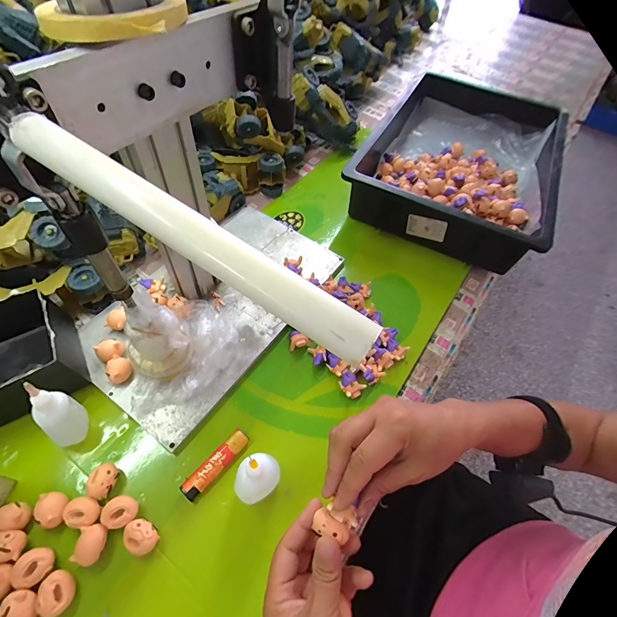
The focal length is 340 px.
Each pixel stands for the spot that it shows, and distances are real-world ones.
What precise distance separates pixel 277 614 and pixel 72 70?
0.40 meters

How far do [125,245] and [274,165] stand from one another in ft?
0.88

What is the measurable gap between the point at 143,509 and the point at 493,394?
1.11 m

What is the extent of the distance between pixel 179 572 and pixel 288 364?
0.763 feet

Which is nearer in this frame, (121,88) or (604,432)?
(121,88)

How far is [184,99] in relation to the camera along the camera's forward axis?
0.28m

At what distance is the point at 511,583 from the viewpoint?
328 millimetres

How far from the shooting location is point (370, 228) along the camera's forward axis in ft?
1.93

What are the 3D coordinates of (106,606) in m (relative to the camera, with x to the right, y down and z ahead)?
(-0.174, 0.258, 0.297)

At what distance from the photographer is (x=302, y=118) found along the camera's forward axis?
2.119ft

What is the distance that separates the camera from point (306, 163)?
27.02 inches

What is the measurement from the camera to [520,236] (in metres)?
0.46

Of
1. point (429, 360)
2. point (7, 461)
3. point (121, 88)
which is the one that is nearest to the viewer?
point (121, 88)

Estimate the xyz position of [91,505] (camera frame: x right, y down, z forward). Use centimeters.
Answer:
(-20.2, 18.4, 32.0)

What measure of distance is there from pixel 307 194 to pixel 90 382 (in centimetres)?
45.3

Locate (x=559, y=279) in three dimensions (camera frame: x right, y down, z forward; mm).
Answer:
(992, -114, 1362)

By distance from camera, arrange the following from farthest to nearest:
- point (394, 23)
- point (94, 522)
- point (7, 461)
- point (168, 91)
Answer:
1. point (394, 23)
2. point (7, 461)
3. point (94, 522)
4. point (168, 91)

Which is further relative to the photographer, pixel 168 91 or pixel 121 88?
pixel 168 91

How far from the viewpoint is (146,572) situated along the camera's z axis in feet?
1.02

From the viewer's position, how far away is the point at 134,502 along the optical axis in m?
0.33

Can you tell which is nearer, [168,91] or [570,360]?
[168,91]

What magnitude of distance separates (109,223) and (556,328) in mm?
1427

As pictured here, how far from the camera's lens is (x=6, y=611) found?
0.896 ft
